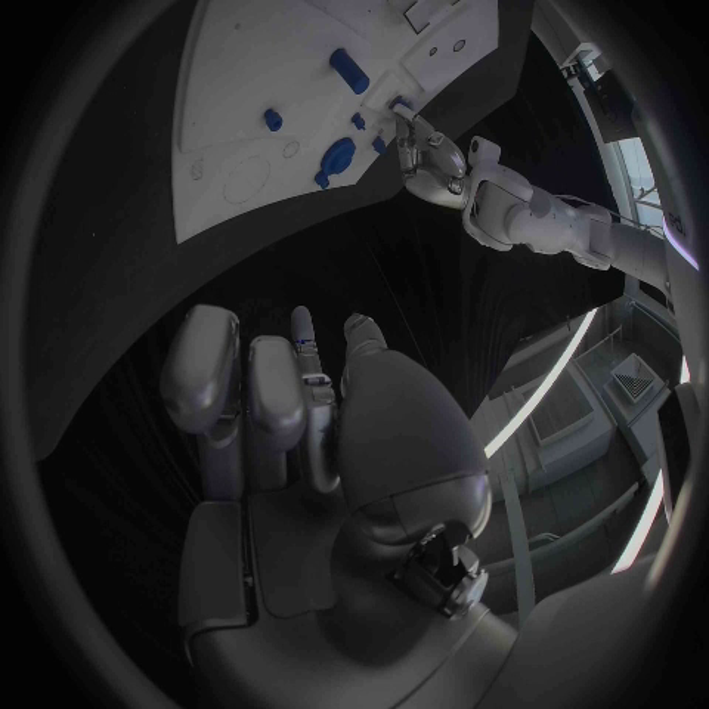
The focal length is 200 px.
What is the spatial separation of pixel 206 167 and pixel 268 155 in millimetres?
76

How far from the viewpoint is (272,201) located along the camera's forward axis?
258mm

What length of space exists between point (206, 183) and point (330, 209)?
35.6 cm

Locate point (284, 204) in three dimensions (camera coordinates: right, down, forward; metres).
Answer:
(-0.113, -0.205, 0.296)

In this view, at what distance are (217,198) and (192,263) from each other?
0.107 metres

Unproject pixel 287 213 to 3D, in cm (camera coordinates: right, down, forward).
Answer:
(-11.8, -21.0, 32.8)

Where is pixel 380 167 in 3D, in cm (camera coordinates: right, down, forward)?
(7.5, -36.9, 40.9)

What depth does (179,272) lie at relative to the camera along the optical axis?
21.5 centimetres

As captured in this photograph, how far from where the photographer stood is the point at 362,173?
0.377 meters

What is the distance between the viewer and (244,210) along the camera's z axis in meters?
0.225

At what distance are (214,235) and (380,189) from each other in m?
0.523

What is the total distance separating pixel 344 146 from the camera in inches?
9.33

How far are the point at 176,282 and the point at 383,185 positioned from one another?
580 mm

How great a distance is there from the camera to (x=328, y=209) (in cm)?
44.2

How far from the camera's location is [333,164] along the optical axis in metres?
0.256

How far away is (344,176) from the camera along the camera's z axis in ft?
1.123

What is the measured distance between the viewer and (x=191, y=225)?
166mm
